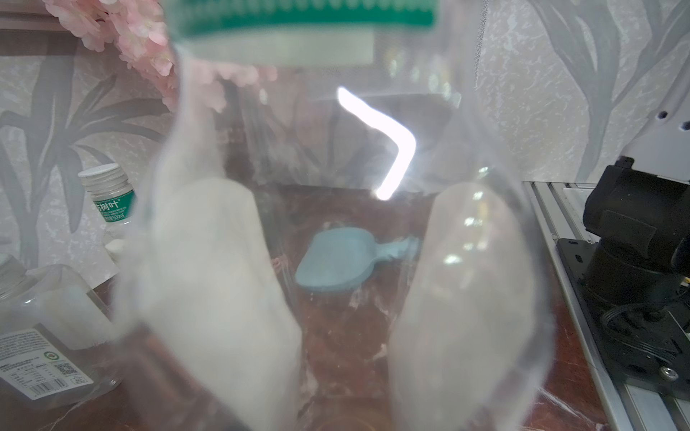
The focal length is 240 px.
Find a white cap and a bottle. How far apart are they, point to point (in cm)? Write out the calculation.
White cap: at (101, 177), depth ~ 28.8 cm
Bottle: at (58, 365), depth ~ 24.2 cm
Difference across the image ~ 18.5 cm
Depth difference = 28.8 - 24.2 = 4.6 cm
Straight-line distance = sqrt(difference across the image**2 + depth difference**2) = sqrt(18.5**2 + 4.6**2) = 19.1 cm
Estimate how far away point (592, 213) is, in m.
0.244
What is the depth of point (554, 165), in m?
0.517
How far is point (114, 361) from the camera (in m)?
0.278
